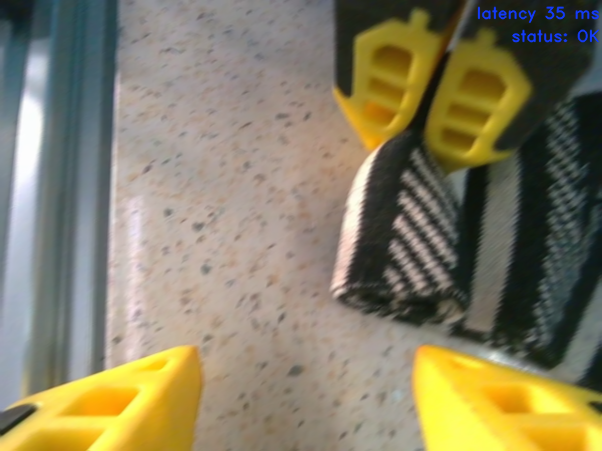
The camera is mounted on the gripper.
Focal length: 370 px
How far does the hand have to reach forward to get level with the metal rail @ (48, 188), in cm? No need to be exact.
6 cm.
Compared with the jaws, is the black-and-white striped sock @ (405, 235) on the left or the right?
Right.
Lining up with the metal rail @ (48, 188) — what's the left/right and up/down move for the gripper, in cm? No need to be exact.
10 cm left, 2 cm up.
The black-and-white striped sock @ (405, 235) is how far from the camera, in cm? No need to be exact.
10 cm.
